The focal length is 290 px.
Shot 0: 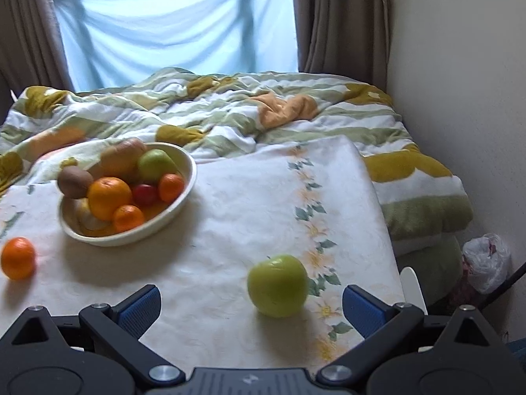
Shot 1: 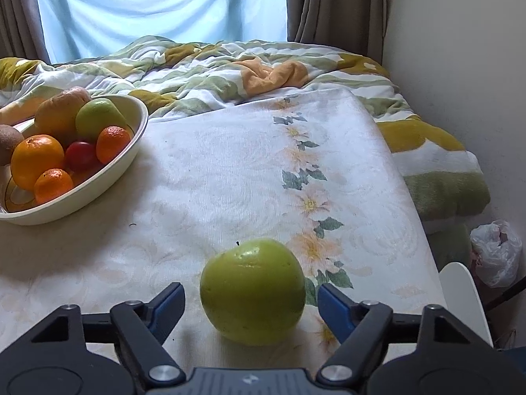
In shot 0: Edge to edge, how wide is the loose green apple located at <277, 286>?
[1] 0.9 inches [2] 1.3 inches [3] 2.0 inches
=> [3]
